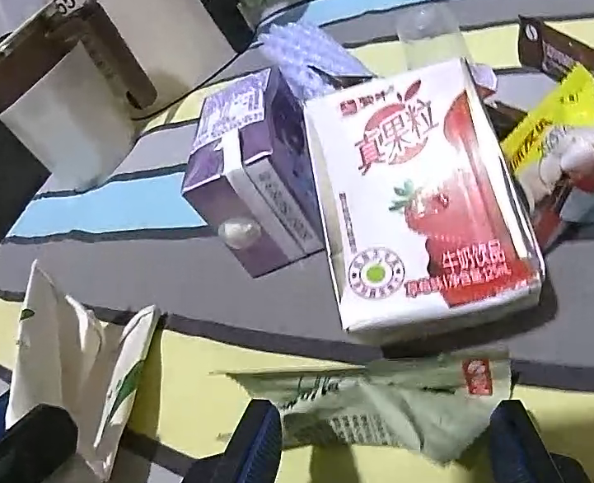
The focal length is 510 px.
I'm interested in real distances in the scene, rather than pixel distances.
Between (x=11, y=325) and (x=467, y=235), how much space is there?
30.3cm

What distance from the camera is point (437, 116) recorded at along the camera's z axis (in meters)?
0.132

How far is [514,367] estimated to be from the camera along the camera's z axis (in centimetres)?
12.8

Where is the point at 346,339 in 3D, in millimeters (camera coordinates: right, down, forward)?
(16, 32, 163)

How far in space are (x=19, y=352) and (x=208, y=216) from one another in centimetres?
8.7

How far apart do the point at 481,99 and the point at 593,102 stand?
43mm

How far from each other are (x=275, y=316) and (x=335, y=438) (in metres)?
0.059

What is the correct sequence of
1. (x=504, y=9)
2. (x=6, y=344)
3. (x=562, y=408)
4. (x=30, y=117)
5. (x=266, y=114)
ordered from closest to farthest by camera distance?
(x=562, y=408)
(x=266, y=114)
(x=504, y=9)
(x=6, y=344)
(x=30, y=117)

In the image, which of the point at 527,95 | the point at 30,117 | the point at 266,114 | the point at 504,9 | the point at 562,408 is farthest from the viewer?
the point at 30,117

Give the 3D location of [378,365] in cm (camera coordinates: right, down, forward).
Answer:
(2.3, 3.6, 14.2)

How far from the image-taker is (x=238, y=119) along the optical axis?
184mm

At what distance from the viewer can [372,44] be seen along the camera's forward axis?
11.93 inches

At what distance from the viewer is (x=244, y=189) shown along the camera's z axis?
0.174 m

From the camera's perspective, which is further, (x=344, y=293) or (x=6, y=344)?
(x=6, y=344)

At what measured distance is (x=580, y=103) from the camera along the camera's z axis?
5.49 inches

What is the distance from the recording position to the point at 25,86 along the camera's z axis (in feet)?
1.034

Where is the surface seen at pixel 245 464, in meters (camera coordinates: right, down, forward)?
(-0.011, 0.043, 0.091)

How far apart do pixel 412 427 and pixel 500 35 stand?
21.9cm

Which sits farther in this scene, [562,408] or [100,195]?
[100,195]

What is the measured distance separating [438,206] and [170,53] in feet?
1.068

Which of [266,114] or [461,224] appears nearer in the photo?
[461,224]

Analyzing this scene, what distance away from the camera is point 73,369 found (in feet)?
0.595

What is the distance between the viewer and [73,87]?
1.104ft
